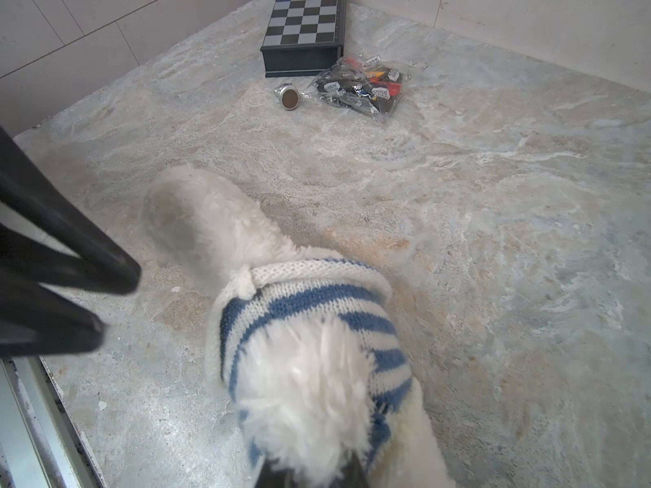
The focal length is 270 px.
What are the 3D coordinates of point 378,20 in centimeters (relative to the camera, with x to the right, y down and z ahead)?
(9.3, -37.8, 53.7)

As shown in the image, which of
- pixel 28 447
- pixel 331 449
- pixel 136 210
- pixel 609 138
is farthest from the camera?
pixel 609 138

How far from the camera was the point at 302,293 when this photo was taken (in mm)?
111

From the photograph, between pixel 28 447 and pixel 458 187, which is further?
pixel 458 187

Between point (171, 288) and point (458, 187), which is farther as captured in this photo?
point (458, 187)

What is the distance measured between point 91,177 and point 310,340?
443 mm

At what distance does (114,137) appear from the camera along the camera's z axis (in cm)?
40.0

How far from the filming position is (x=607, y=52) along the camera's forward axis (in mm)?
431

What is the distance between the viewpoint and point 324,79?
1.323 ft

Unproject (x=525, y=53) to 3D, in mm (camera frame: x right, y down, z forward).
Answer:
(309, -276, 476)

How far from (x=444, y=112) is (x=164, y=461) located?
479mm

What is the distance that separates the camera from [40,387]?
0.224 m

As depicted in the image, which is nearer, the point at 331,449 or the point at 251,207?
the point at 331,449

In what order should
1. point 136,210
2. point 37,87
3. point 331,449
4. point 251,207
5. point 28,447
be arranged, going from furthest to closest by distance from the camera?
point 37,87 → point 136,210 → point 28,447 → point 251,207 → point 331,449

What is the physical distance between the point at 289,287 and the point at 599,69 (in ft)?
1.876

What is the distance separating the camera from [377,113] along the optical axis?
37.4cm

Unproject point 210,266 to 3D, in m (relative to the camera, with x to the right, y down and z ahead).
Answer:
(-0.061, 0.012, 0.142)

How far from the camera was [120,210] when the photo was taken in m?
0.329

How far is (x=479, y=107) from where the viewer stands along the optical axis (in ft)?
1.319

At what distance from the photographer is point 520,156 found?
35.3 centimetres

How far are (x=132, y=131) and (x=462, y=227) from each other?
46.9 centimetres

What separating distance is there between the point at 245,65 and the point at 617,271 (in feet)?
1.809

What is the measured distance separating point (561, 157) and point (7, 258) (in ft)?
1.554
